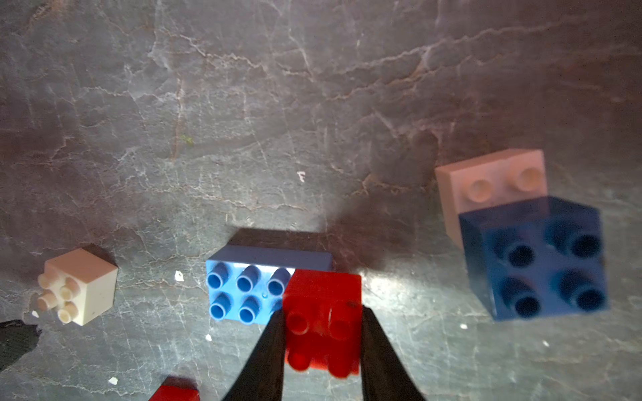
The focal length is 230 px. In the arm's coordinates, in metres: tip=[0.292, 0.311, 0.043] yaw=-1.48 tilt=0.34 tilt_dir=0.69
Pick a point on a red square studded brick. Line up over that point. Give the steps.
Red square studded brick: at (323, 291)
Where the gripper would land: (318, 325)
Gap right in the picture ≈ 0.001 m
Gap up in the picture ≈ 0.014 m
Picture right, in the arm's axes = (cos(yaw), sin(yaw)) = (cos(-1.48), sin(-1.48)) = (0.091, -0.996)
Picture up, in the arm's axes = (-sin(yaw), cos(yaw)) = (0.996, 0.091)
Move = gap right · picture right + gap up · picture up = 0.001 · (0.091, -0.996) + 0.014 · (0.996, 0.091) = (0.014, 0.000) m
New position = tip + move = (0.292, 0.311) + (0.014, 0.000) = (0.306, 0.311) m
Distance to move = √(0.014² + 0.000²) = 0.014 m
Lined up before the move (within 0.02 m)? 0.014 < 0.02, so yes
